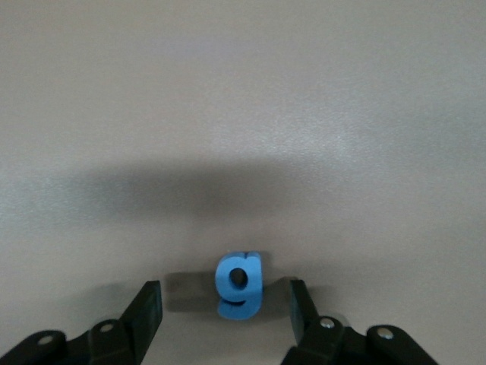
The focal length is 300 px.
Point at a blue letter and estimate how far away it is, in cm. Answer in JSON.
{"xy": [240, 303], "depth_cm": 15.2}
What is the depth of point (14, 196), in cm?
15.6
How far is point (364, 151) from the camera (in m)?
0.148
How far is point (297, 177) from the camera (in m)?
0.150
